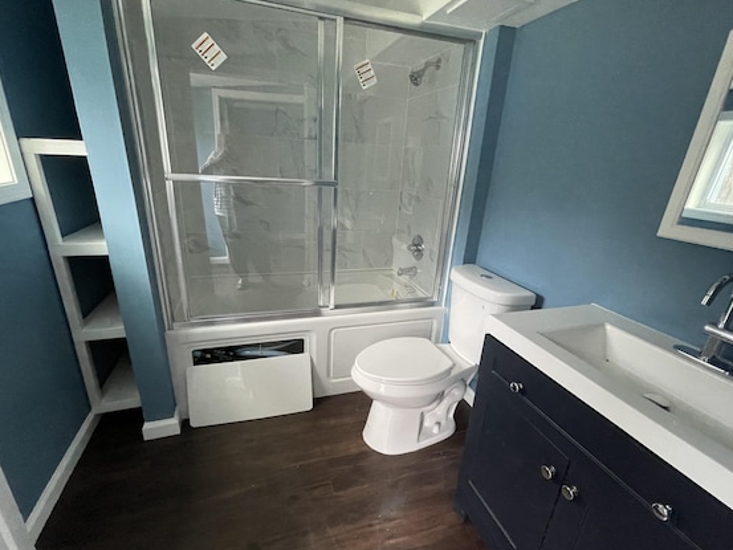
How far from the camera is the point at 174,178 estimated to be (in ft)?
5.16

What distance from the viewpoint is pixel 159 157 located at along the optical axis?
153 centimetres

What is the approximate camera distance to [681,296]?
110 cm

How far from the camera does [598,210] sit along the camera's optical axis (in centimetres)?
134

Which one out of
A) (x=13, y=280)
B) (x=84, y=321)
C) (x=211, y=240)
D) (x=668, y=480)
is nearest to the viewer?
(x=668, y=480)

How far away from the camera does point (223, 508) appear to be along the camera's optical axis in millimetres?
1393

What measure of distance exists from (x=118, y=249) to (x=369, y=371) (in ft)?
3.87

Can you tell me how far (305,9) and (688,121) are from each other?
151cm

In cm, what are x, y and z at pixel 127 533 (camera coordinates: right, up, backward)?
(-91, -99, -128)

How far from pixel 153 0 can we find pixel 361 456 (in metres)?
2.17

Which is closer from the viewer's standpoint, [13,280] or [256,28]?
[13,280]

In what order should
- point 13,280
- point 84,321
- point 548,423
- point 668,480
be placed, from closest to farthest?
point 668,480, point 548,423, point 13,280, point 84,321

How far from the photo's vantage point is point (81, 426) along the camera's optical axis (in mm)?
1648

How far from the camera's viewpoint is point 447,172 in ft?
6.71

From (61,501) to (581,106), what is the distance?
2.64 metres

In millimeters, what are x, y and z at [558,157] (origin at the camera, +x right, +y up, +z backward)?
(830, 507, -1499)

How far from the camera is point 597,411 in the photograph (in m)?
0.84

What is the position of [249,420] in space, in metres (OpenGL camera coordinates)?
(-0.64, -0.80, -1.86)

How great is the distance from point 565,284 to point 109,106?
1925 millimetres

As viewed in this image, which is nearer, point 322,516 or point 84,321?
point 322,516

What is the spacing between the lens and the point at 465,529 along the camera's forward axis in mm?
1376

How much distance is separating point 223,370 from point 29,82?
1506mm

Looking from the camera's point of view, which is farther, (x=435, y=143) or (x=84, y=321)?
(x=435, y=143)
